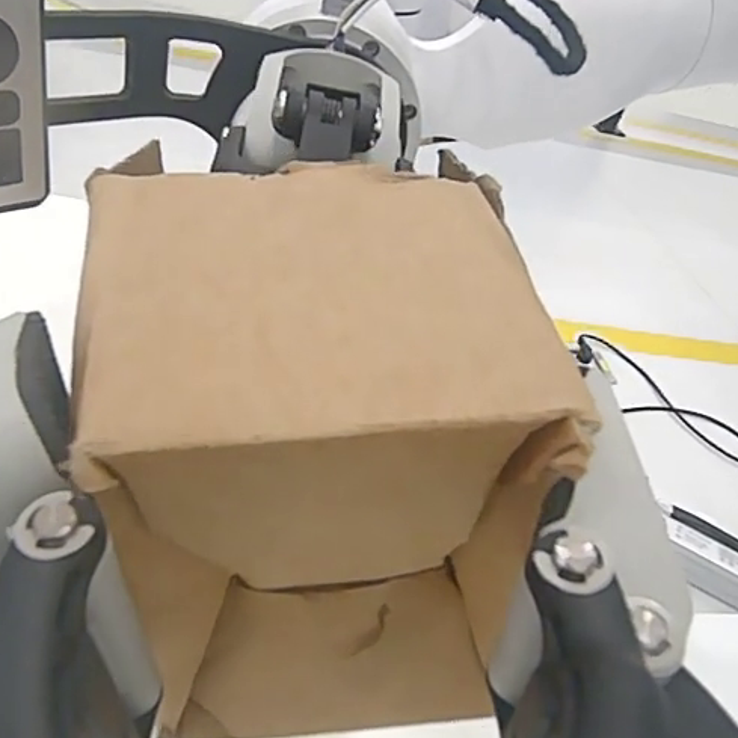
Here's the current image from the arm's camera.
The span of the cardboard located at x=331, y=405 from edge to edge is 68 millimetres.
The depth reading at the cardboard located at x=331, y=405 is 97 millimetres.
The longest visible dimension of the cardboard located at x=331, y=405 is 102 millimetres.
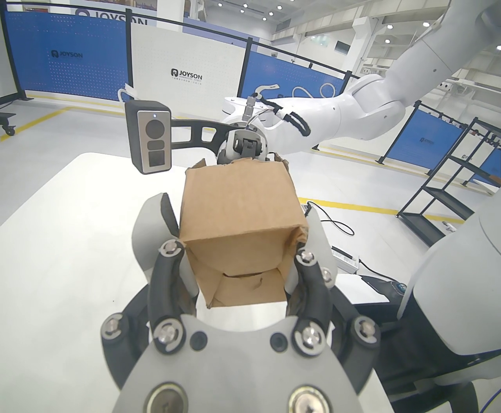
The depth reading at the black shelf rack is 1833 millimetres.
